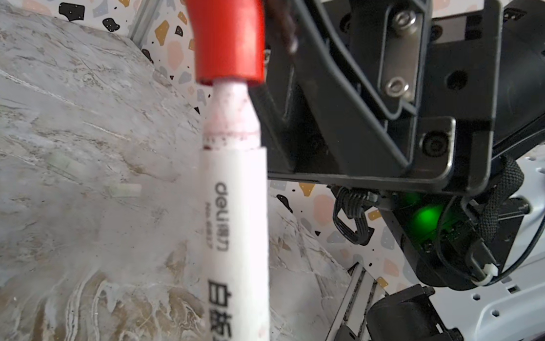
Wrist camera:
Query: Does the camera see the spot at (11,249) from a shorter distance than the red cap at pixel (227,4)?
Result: no
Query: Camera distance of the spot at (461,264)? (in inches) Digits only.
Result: 8.6
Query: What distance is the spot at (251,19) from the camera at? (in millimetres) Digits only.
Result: 69
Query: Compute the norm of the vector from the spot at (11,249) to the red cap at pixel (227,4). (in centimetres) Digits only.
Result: 30.2
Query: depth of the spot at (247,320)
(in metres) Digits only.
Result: 0.065
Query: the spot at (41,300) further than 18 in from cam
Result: no
